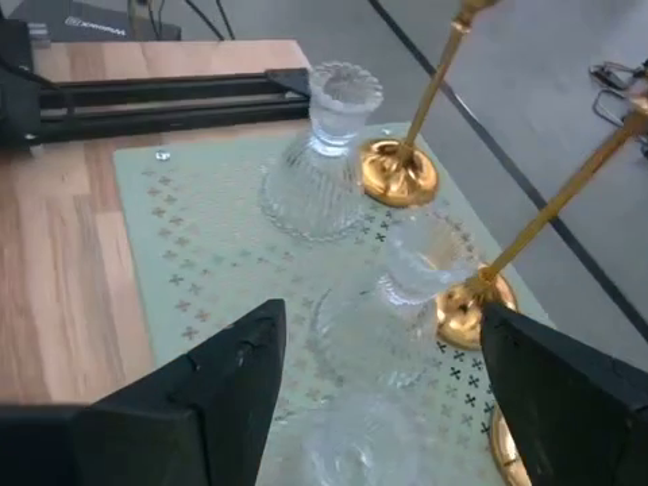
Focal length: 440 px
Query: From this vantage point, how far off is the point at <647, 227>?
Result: 1.962 metres or so.
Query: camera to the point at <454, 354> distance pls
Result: 0.249 metres from the camera.
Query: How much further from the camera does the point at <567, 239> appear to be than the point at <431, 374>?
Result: 1.567 metres farther.
